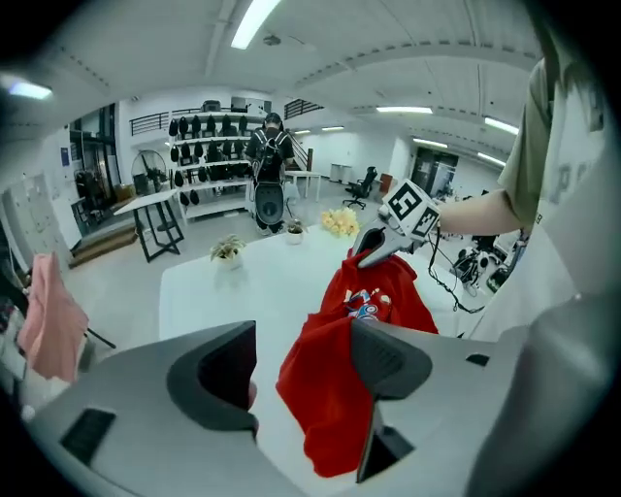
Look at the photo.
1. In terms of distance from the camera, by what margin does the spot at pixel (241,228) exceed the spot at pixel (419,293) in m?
~1.960 m
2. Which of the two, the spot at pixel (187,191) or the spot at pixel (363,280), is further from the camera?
The spot at pixel (187,191)
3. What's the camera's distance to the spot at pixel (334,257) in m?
~0.462 m
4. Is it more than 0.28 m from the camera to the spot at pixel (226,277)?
Yes
